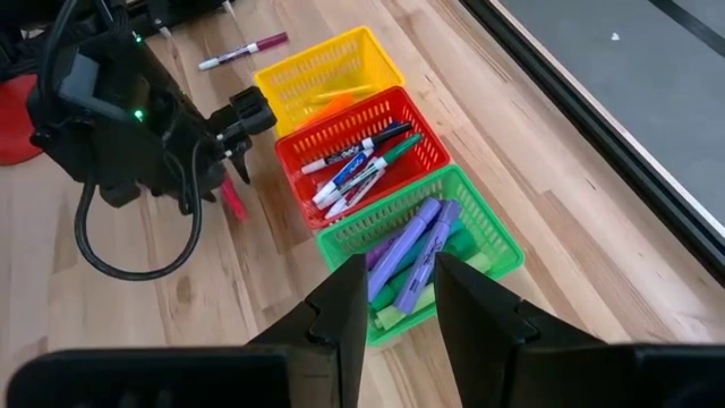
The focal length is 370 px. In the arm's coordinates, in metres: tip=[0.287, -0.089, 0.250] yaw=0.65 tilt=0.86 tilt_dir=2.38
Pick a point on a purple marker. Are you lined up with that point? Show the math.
Purple marker: at (409, 295)
Where the gripper would land if it went straight down: (430, 354)
Gap right in the picture: about -0.014 m
Gap up in the picture: about 0.046 m
Picture right, in the arm's axes = (cos(yaw), sin(yaw)) = (cos(0.65), sin(0.65)) = (0.796, 0.605)
Picture up, in the arm's axes = (-sin(yaw), cos(yaw)) = (-0.605, 0.796)
Move = gap right * picture right + gap up * picture up = -0.014 * (0.796, 0.605) + 0.046 * (-0.605, 0.796) = (-0.039, 0.028) m
Goal = tip + move = (0.287, -0.089) + (-0.039, 0.028) = (0.248, -0.061) m
Distance to move = sqrt((-0.039)^2 + 0.028^2) = 0.048 m
Lined up (within 0.02 m)? 0.048 >= 0.02, so no
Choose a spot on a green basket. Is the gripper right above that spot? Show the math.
Green basket: at (348, 238)
Where the gripper would land if it went straight down: (430, 354)
Gap right in the picture: about -0.071 m
Gap up in the picture: about 0.103 m
Picture right, in the arm's axes = (cos(yaw), sin(yaw)) = (cos(0.65), sin(0.65)) = (0.796, 0.605)
Picture up, in the arm's axes = (-sin(yaw), cos(yaw)) = (-0.605, 0.796)
Move = gap right * picture right + gap up * picture up = -0.071 * (0.796, 0.605) + 0.103 * (-0.605, 0.796) = (-0.119, 0.039) m
Goal = tip + move = (0.287, -0.089) + (-0.119, 0.039) = (0.168, -0.050) m
Distance to move = sqrt((-0.119)^2 + 0.039^2) = 0.125 m
Lined up (within 0.02 m)? 0.125 >= 0.02, so no
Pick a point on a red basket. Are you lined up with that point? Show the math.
Red basket: at (364, 119)
Where the gripper would land if it went straight down: (430, 354)
Gap right in the picture: about -0.055 m
Gap up in the picture: about 0.242 m
Picture right, in the arm's axes = (cos(yaw), sin(yaw)) = (cos(0.65), sin(0.65)) = (0.796, 0.605)
Picture up, in the arm's axes = (-sin(yaw), cos(yaw)) = (-0.605, 0.796)
Move = gap right * picture right + gap up * picture up = -0.055 * (0.796, 0.605) + 0.242 * (-0.605, 0.796) = (-0.190, 0.159) m
Goal = tip + move = (0.287, -0.089) + (-0.190, 0.159) = (0.097, 0.070) m
Distance to move = sqrt((-0.190)^2 + 0.159^2) = 0.248 m
Lined up (within 0.02 m)? 0.248 >= 0.02, so no
